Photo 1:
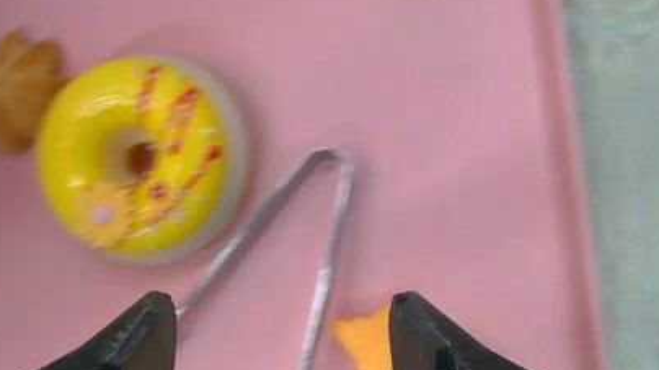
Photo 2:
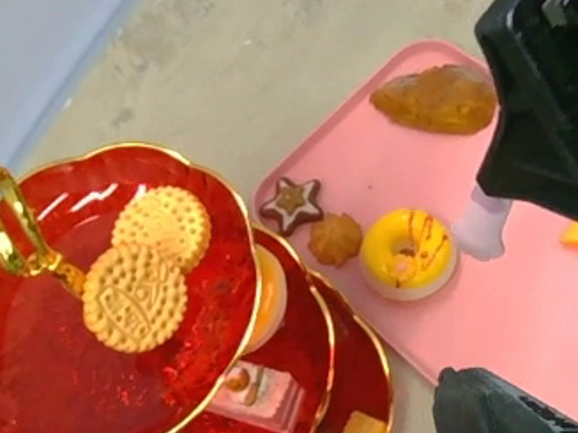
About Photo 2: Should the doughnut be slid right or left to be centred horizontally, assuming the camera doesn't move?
left
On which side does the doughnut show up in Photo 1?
left
